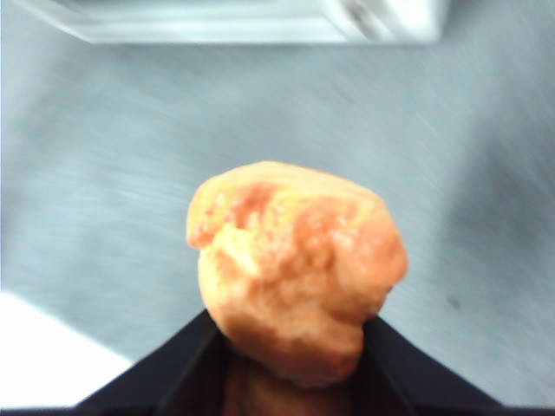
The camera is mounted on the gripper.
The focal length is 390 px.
the depth at the spot at pixel [344, 205]? In millimeters, please. 87 mm
i need the depth for the oven at [233, 22]
In millimeters, please. 312 mm
Quick one: depth of the spot at pixel [447, 186]? In millimeters, please. 258 mm
how far the spot at pixel [5, 204] from the spot at pixel [447, 186]
In millimeters, please. 492 mm
closer one? the spot at pixel [116, 114] / the bread at [295, 263] The bread at [295, 263]
does the spot at pixel [5, 204] sit closer to the lens than the spot at pixel [320, 347] does
Answer yes or no. No
